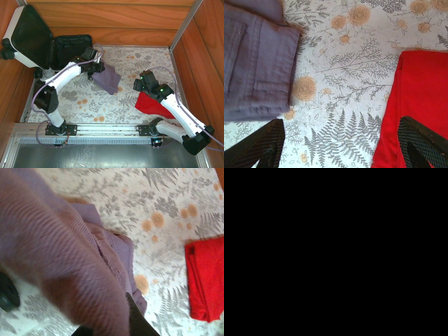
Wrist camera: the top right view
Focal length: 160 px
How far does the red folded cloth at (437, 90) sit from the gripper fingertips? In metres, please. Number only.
0.196
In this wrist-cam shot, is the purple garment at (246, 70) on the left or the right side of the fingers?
left
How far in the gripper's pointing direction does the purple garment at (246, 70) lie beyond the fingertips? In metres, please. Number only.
0.166
